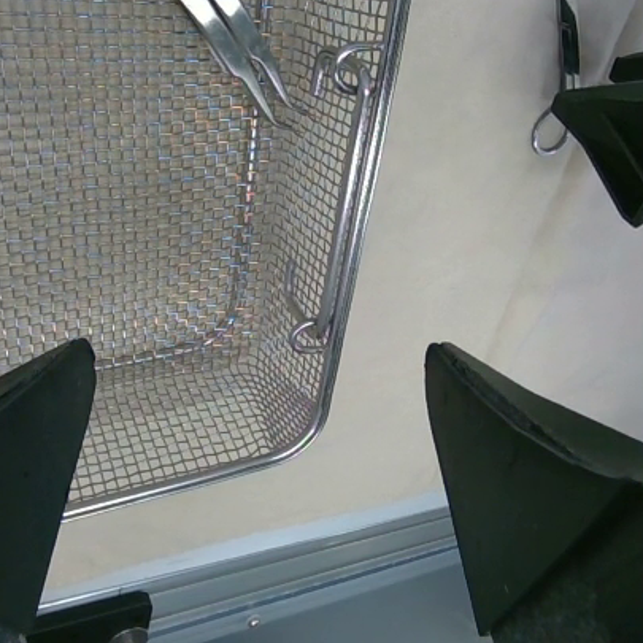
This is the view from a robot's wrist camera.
distance left right from fingers to the thin metal instrument near (569, 43)?
(A) 15.0 cm to the left (B) 15.0 cm to the right
B
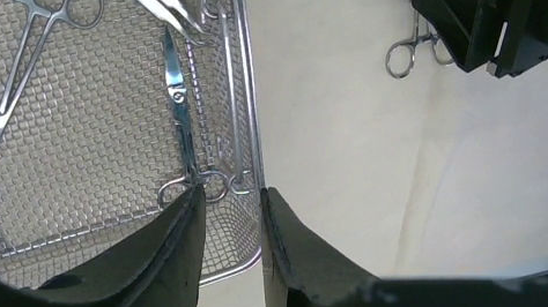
distance left right from fingers to the scissor-like instrument near (9, 99)?
(A) 13.8 cm to the right (B) 13.8 cm to the left
B
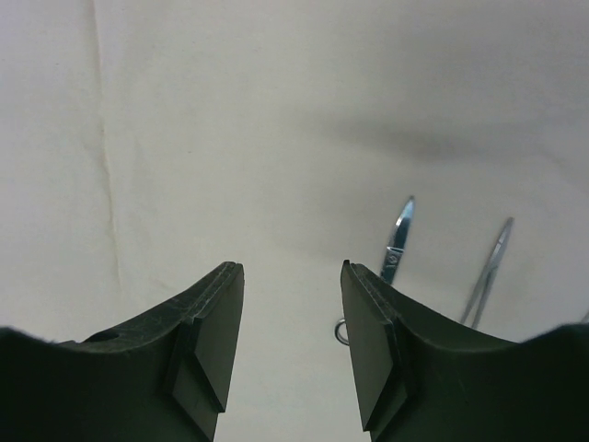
distance left right from fingers to the thin metal instrument near (396, 248)?
(A) 7.5 cm to the left (B) 7.5 cm to the right
B
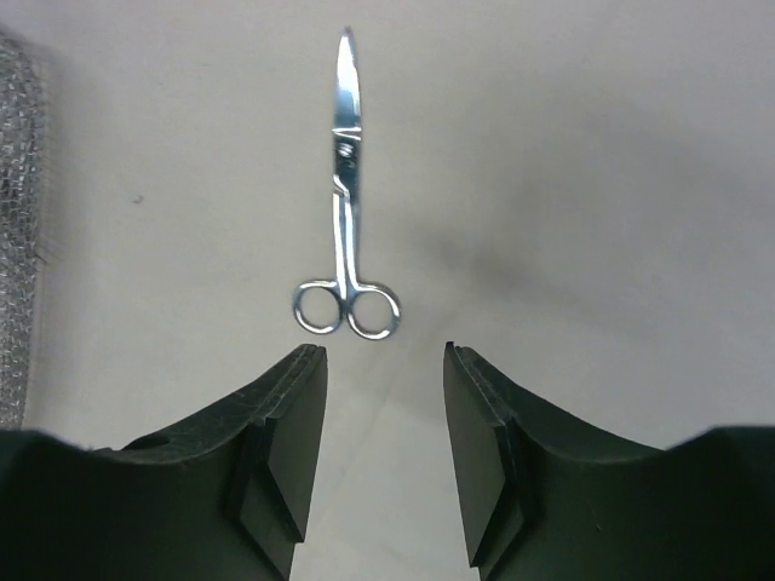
distance left right from fingers to the scissor-like instrument near (345, 287)? (in centimetres)
1.6 cm to the left
